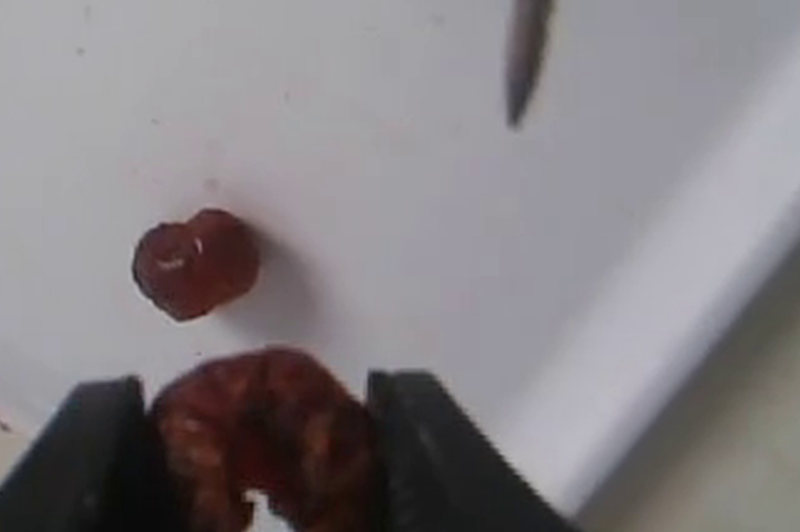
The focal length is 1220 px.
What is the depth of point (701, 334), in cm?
22.2
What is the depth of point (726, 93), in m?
0.212
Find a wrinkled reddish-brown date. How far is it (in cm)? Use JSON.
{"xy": [259, 421], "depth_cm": 11.0}
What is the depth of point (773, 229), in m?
0.213
